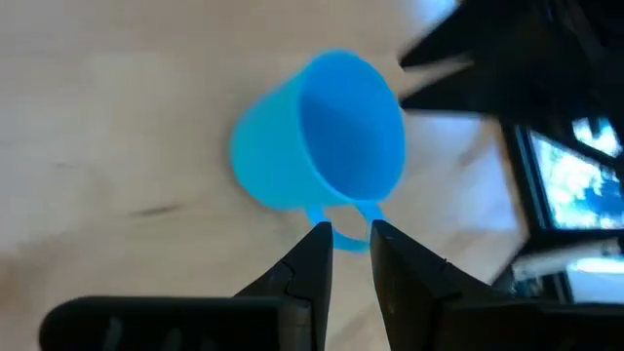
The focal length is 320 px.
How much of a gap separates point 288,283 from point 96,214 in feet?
0.513

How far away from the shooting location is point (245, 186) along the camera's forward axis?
0.706ft

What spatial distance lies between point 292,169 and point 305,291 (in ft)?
0.347

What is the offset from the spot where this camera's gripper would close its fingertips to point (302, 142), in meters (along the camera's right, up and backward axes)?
(-0.016, 0.036, -0.039)

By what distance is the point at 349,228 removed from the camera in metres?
0.285

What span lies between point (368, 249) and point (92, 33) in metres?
0.201

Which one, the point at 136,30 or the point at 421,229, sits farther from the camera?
the point at 421,229

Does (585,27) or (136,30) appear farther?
(136,30)

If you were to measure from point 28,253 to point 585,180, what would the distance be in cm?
70.6

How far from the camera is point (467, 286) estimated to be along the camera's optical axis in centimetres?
6.2

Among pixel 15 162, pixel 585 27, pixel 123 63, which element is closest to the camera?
pixel 585 27

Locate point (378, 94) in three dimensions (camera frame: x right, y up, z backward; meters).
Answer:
(0.040, 0.053, -0.200)

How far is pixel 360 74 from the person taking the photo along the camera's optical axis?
192mm

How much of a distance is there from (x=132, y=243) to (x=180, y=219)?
0.029 meters

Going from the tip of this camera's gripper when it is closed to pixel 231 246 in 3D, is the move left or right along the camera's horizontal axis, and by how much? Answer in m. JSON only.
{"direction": "left", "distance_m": 0.067}

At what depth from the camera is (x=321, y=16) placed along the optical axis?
304mm

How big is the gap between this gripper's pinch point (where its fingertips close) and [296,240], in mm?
144

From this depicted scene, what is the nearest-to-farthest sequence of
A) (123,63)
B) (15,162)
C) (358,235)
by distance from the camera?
(15,162) → (123,63) → (358,235)

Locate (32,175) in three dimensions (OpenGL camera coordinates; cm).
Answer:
(-14.1, 0.1, -15.6)

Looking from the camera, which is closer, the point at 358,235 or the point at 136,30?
the point at 136,30

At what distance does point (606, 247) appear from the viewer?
0.472m

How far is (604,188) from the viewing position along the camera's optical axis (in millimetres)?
509

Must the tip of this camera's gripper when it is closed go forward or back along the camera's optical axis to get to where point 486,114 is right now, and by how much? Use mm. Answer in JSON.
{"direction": "forward", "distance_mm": 49}

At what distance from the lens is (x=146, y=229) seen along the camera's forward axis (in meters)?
0.184

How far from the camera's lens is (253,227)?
22.6cm

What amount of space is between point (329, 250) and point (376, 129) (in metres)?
0.142

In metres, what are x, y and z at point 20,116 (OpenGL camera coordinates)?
(-0.147, 0.031, -0.156)
